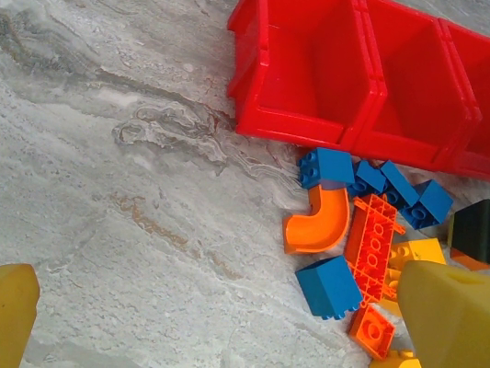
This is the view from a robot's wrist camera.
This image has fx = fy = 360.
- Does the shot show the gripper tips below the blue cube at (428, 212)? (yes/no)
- yes
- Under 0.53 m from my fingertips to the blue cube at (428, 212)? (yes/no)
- yes
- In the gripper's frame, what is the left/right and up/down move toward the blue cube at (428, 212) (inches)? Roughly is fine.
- right: 8 in / down: 6 in
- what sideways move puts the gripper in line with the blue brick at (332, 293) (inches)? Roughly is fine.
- right: 4 in
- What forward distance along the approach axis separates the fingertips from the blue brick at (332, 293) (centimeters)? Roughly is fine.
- 14 cm
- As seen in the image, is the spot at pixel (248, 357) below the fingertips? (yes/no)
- yes
